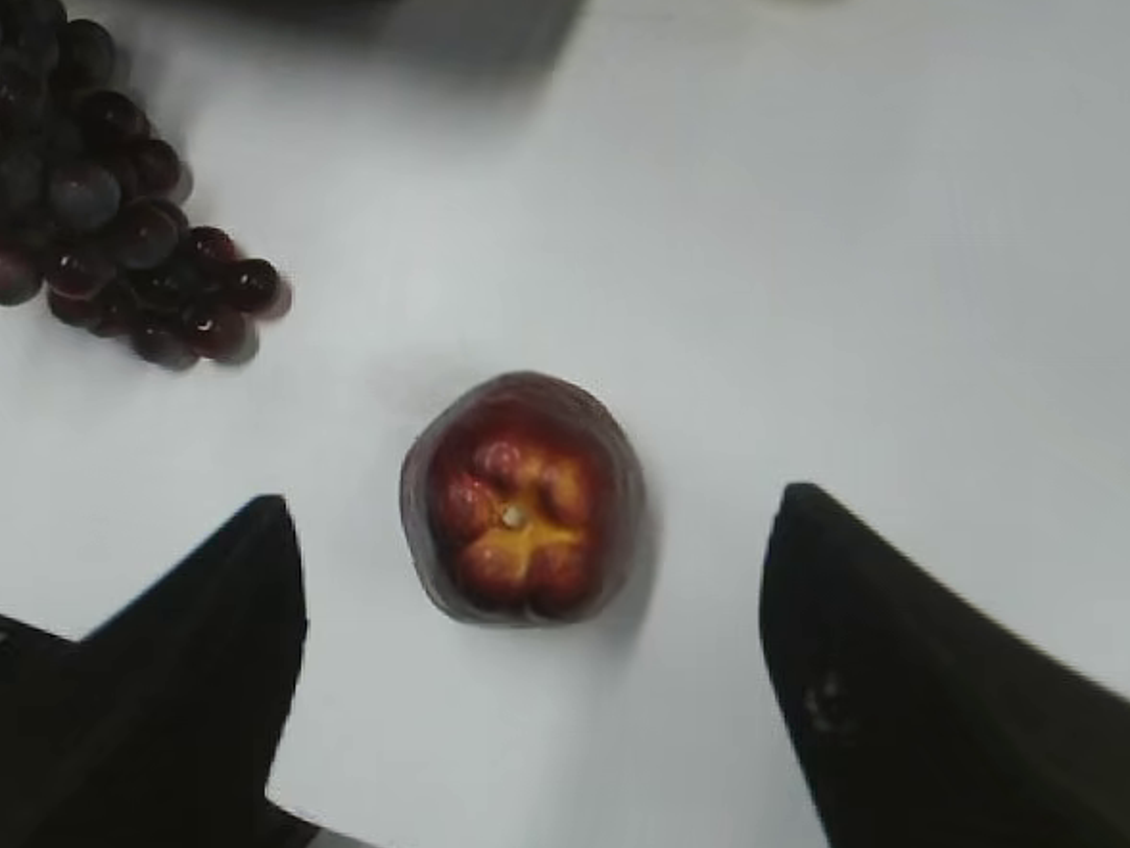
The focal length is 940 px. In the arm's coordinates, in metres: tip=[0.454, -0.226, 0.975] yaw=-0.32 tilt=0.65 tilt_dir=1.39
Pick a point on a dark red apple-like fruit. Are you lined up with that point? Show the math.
Dark red apple-like fruit: at (522, 497)
Spot straight below the gripper: (573, 576)
Offset right in the picture ≈ -0.011 m
Offset up in the picture ≈ 0.018 m
Picture right, in the arm's axes = (cos(yaw), sin(yaw)) = (cos(-0.32), sin(-0.32)) = (0.949, -0.315)
Picture up, in the arm's axes = (-sin(yaw), cos(yaw)) = (0.315, 0.949)
Move = offset right × picture right + offset up × picture up = -0.011 × (0.949, -0.315) + 0.018 × (0.315, 0.949) = (-0.005, 0.021) m
Goal = tip + move = (0.454, -0.226) + (-0.005, 0.021) = (0.449, -0.205) m
Distance to move = √((-0.005)² + 0.021²) = 0.022 m
Lined up (within 0.02 m)? 0.022 ≥ 0.02, so no
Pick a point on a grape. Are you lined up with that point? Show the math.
Grape: at (71, 187)
Spot straight below the gripper: (573, 576)
Offset right in the picture ≈ -0.128 m
Offset up in the picture ≈ 0.100 m
Picture right, in the arm's axes = (cos(yaw), sin(yaw)) = (cos(-0.32), sin(-0.32)) = (0.949, -0.315)
Picture up, in the arm's axes = (-sin(yaw), cos(yaw)) = (0.315, 0.949)
Move = offset right × picture right + offset up × picture up = -0.128 × (0.949, -0.315) + 0.100 × (0.315, 0.949) = (-0.090, 0.135) m
Goal = tip + move = (0.454, -0.226) + (-0.090, 0.135) = (0.364, -0.091) m
Distance to move = √((-0.090)² + 0.135²) = 0.162 m
Lined up (within 0.02 m)? 0.162 ≥ 0.02, so no
